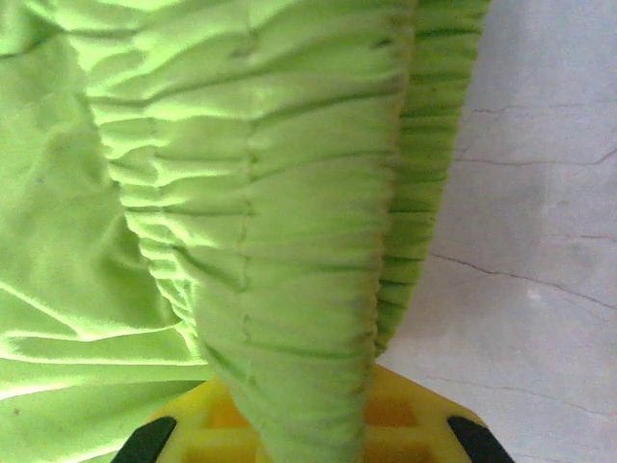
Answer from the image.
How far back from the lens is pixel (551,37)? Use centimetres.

6.4 centimetres

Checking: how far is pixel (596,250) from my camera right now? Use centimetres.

7.5 centimetres

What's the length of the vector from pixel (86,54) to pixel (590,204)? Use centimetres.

10.0 centimetres

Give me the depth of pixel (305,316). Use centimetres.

5.9 centimetres

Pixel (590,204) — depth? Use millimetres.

72 millimetres

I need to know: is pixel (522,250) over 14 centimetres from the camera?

Nope

